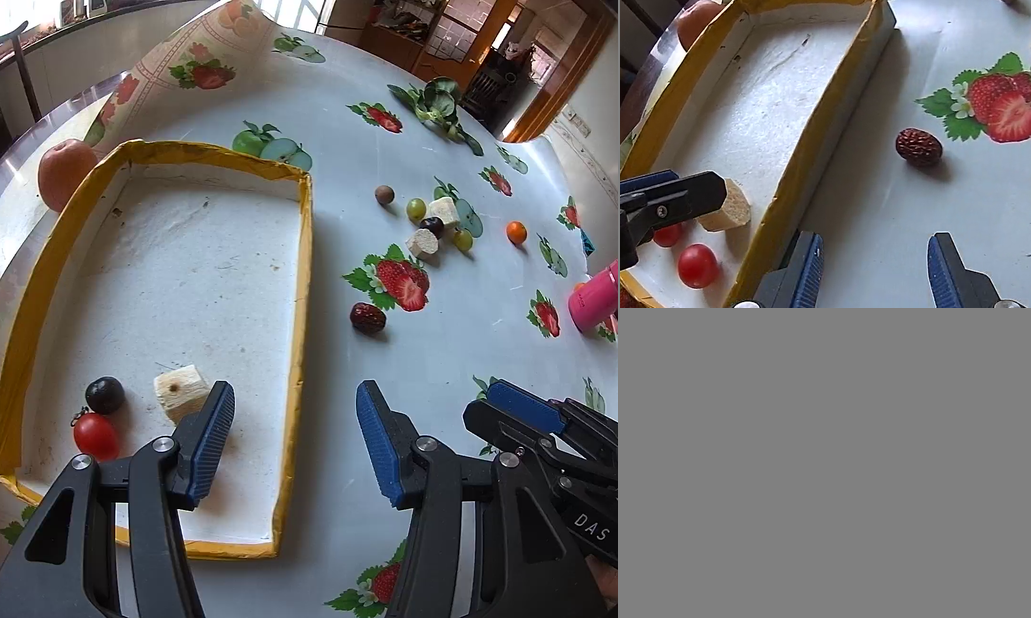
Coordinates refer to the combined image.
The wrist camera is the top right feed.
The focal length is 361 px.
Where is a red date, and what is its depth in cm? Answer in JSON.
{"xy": [918, 147], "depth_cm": 21.2}
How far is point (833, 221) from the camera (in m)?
0.23
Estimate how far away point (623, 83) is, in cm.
108.5
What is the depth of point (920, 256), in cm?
19.3
